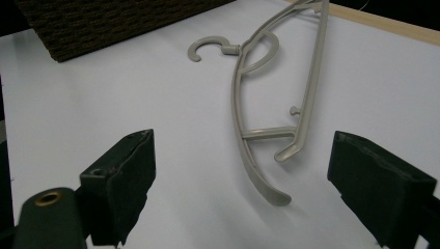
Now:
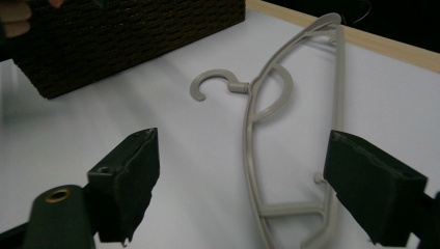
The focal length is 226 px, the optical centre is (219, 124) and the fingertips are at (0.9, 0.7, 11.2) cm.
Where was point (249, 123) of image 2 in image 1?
[238, 75]
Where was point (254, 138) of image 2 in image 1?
[242, 88]
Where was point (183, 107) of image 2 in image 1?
[180, 67]
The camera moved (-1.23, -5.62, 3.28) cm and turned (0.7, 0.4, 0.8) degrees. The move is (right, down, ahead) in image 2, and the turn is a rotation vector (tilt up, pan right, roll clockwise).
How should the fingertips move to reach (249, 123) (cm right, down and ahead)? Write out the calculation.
Match in image 1: (238, 75)
Lens distortion: small
With the camera's turn undone = (238, 75) rotated by (-0.7, -0.4, -0.8) degrees = (236, 78)
Disparity in y = 78 - 123 = -45 px
Pixels from centre = 78 - 124 = -46 px
Depth = (focal length × move down - pixels from centre × move ahead) / disparity = (226 × (-5.62) - (-46) × 3.28) / (-45) = (-1270.12 - (-150.88)) / (-45) = -1119.24 / (-45) = 24.9 cm
Right of the camera = (x - centre x) × depth / focal length = (249 - 219) × 24.9 / 226 = 3.3 cm
Down from the camera = (y - centre y) × depth / focal length = (123 - 124) × 24.9 / 226 = -0.1 cm
Offset = (right, down, depth) - fingertips = (3.3, -0.1, 24.9) - (0.9, 0.7, 11.2) = (2.4, -0.8, 13.7) cm
Between the fingers? no
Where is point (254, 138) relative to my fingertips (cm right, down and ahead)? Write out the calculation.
Match in image 1: (242, 88)
Lens distortion: small
With the camera's turn undone = (242, 88) rotated by (-0.7, -0.4, -0.8) degrees = (240, 91)
Disparity in y = 91 - 138 = -47 px
Pixels from centre = 91 - 124 = -33 px
Depth = (focal length × move down - pixels from centre × move ahead) / disparity = (226 × (-5.62) - (-33) × 3.28) / (-47) = (-1270.12 - (-108.24)) / (-47) = -1161.88 / (-47) = 24.7 cm
Right of the camera = (x - centre x) × depth / focal length = (254 - 219) × 24.7 / 226 = 3.8 cm
Down from the camera = (y - centre y) × depth / focal length = (138 - 124) × 24.7 / 226 = 1.5 cm
Offset = (right, down, depth) - fingertips = (3.8, 1.5, 24.7) - (0.9, 0.7, 11.2) = (2.9, 0.8, 13.5) cm
Between the fingers? no
